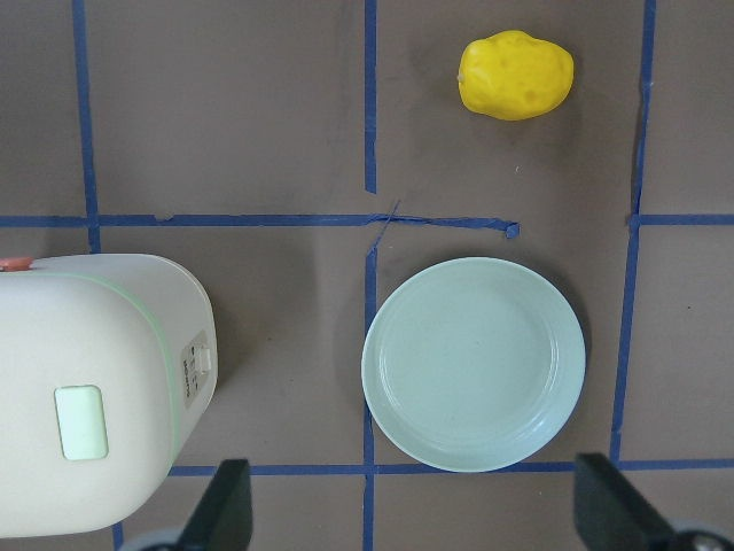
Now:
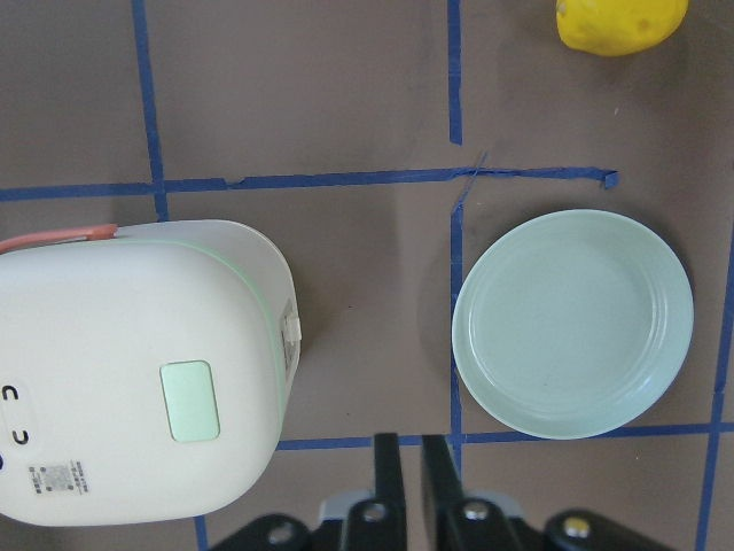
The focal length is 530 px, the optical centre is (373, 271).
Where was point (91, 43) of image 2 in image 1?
[35, 86]
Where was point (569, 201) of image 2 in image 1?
[474, 249]
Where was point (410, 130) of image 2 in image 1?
[328, 178]
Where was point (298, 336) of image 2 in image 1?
[210, 366]
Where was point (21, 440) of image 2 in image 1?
out of view
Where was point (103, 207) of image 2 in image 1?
[39, 236]
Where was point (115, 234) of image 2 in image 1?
[30, 266]
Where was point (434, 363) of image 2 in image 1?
[348, 395]
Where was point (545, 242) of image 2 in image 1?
[450, 286]
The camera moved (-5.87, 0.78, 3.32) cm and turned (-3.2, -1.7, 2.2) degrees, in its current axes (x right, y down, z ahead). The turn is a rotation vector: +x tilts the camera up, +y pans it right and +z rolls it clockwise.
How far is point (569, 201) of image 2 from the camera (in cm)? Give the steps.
In image 1: (474, 249)
Lens distortion: small
Without the rotation = (474, 249) rotated by (3.2, 1.7, -2.2) degrees = (489, 215)
Shift in x = 489 - 569 = -80 px
Pixels from centre = 489 - 373 = 116 px
Depth = (focal length * move right - pixels from centre * move ahead) / shift = (530 * (-5.87) - 116 * 3.32) / (-80) = (-3111.1 - 385.12) / (-80) = -3496.22 / (-80) = 43.7 cm
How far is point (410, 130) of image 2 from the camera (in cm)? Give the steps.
In image 1: (328, 178)
Lens distortion: small
Without the rotation = (328, 178) rotated by (3.2, 1.7, -2.2) degrees = (339, 149)
Shift in x = 339 - 410 = -71 px
Pixels from centre = 339 - 373 = -34 px
Depth = (focal length * move right - pixels from centre * move ahead) / shift = (530 * (-5.87) - (-34) * 3.32) / (-71) = (-3111.1 - (-112.88)) / (-71) = -2998.22 / (-71) = 42.2 cm
